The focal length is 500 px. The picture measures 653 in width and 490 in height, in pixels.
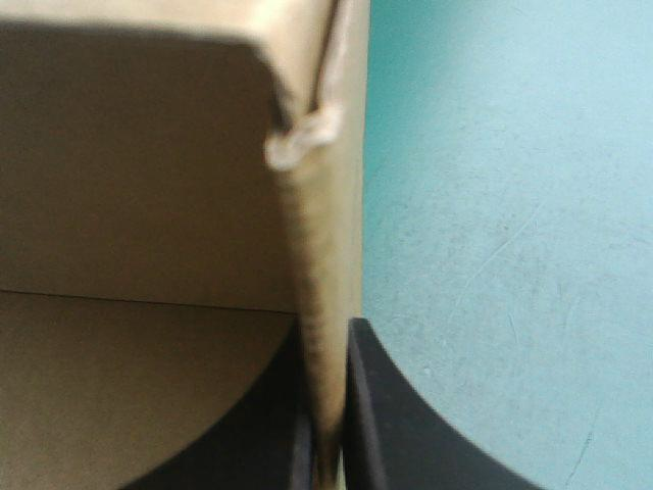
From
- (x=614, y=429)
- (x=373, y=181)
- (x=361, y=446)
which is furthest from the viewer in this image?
(x=373, y=181)

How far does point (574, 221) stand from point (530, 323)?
0.225 ft

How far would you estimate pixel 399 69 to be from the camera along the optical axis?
354mm

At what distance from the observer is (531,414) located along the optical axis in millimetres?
213

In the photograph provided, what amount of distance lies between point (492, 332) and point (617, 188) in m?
0.118

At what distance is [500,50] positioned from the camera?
1.178 feet

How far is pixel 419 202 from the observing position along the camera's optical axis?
285mm

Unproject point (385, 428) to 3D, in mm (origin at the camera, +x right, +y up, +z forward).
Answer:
(9, -31, 75)

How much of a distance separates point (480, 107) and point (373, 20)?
0.118 meters

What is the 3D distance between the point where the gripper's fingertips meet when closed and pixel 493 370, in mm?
131

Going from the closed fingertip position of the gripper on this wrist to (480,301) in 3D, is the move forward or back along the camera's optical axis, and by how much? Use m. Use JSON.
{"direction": "forward", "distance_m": 0.123}

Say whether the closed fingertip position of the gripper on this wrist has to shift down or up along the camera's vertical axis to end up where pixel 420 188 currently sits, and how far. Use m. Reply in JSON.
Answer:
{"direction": "up", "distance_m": 0.051}

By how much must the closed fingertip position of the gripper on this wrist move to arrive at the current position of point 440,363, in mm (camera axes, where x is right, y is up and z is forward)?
(51, -32, 107)

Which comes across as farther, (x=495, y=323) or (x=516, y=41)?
(x=516, y=41)

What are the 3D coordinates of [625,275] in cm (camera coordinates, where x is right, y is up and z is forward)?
(14.7, -2.6, 24.9)

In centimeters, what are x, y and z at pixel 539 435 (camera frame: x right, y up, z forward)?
(8.8, -8.8, 20.9)

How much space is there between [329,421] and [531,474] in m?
0.151

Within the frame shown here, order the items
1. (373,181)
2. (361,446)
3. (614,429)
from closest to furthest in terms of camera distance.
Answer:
(361,446), (614,429), (373,181)

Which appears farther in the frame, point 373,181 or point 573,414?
point 373,181

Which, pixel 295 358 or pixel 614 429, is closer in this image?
pixel 295 358

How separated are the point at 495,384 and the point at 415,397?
0.155 meters

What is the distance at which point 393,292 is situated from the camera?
25.2cm

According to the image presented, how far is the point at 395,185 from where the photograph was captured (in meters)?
0.293

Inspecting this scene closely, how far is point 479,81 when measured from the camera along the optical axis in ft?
1.122

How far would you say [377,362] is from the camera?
0.313 feet

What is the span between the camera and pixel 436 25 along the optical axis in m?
0.381
